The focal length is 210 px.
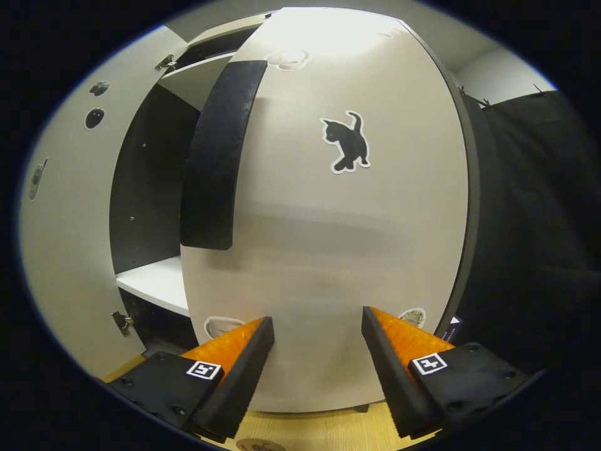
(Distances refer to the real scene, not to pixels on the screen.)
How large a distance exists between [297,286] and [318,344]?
3.13 inches

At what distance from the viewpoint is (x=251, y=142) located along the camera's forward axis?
14.8 cm

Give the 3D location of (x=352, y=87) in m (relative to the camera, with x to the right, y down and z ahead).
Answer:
(0.047, -0.151, 0.143)

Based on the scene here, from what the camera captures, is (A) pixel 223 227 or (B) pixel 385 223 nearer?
(A) pixel 223 227

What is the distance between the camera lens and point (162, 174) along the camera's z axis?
359 mm

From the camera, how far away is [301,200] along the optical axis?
153 millimetres

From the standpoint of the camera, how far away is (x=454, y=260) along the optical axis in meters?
0.159

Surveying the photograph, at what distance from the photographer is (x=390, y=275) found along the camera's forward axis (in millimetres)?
159

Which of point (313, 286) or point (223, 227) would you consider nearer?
point (223, 227)

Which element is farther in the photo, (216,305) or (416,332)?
(216,305)

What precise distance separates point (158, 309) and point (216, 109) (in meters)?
0.484

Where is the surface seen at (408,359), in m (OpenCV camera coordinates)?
(0.052, 0.074, 0.065)

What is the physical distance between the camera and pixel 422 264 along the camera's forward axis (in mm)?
159

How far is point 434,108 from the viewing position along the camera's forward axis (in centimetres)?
14.4

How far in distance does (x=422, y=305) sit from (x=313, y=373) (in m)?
0.152

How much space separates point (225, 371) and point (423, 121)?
10.57 inches

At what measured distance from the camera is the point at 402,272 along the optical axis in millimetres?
159

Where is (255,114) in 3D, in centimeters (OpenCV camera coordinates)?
(-4.0, -11.0, 14.5)

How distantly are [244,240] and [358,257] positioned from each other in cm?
9.4

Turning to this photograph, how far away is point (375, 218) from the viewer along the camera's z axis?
0.508ft
